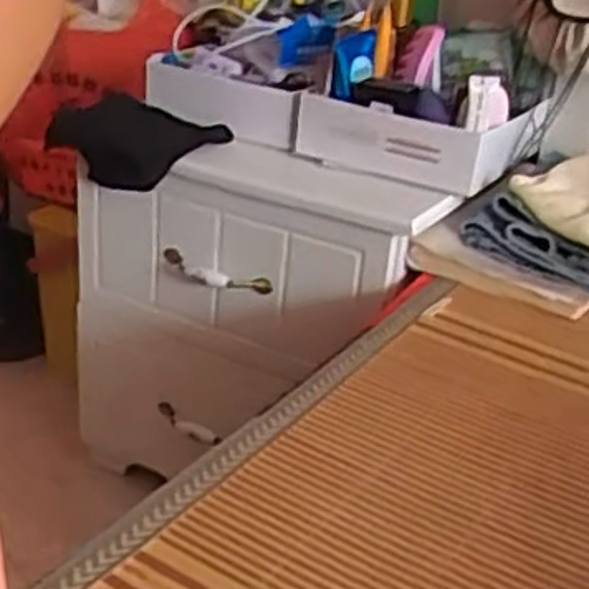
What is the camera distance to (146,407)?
123.9 centimetres

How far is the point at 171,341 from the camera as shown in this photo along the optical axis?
122.1cm

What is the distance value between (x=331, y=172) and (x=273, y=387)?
0.795 ft

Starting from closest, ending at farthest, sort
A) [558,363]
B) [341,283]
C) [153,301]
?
[558,363] → [341,283] → [153,301]

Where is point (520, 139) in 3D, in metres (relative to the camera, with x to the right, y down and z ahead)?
(0.247, -0.168, 1.136)

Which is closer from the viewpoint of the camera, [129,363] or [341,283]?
[341,283]

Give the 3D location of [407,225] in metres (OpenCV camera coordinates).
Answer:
(0.113, -0.068, 1.027)

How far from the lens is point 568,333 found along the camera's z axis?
37.41 inches

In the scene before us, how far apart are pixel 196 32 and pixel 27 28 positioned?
40.46 inches

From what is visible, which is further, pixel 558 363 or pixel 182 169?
pixel 182 169

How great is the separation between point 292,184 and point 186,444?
13.05 inches

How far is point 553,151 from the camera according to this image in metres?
1.214

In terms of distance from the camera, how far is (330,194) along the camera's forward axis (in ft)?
3.604

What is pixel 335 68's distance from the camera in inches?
42.76

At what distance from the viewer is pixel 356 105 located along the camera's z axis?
1.090 metres

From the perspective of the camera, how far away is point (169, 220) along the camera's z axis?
1144mm

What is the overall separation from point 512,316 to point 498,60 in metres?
0.344

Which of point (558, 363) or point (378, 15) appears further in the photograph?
point (378, 15)

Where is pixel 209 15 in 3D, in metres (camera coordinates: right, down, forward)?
(-0.109, -0.350, 1.309)

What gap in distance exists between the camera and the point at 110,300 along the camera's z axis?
121.4 cm

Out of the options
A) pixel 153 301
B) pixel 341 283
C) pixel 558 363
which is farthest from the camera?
pixel 153 301

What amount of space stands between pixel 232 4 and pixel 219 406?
0.497 meters

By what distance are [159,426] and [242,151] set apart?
1.136ft
